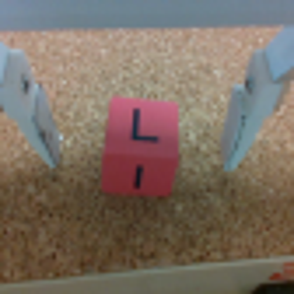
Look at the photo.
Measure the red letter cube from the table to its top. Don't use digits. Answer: Four centimetres
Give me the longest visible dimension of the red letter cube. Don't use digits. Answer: Five centimetres
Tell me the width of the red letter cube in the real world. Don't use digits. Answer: Three centimetres
